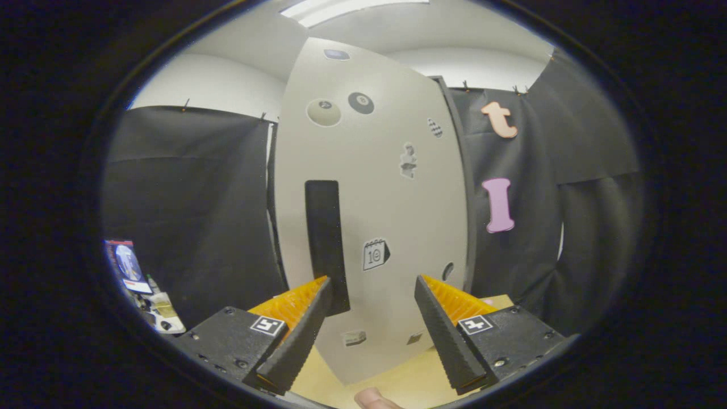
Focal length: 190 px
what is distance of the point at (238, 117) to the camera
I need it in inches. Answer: Around 33.9 inches
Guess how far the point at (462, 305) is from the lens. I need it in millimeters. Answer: Around 93 millimeters
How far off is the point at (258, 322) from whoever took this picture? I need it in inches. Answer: Around 2.6 inches
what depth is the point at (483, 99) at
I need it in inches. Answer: Around 30.8 inches
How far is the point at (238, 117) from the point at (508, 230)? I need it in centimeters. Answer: Around 183.0 centimeters
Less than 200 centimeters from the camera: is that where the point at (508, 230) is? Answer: Yep
